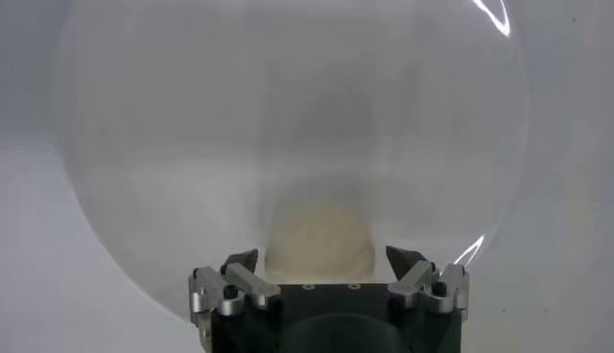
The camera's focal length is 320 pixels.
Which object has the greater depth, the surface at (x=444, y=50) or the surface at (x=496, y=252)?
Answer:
The surface at (x=496, y=252)
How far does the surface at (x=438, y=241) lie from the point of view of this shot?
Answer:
25.1cm
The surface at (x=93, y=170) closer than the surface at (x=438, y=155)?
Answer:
Yes
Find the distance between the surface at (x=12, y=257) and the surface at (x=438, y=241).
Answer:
31.0cm
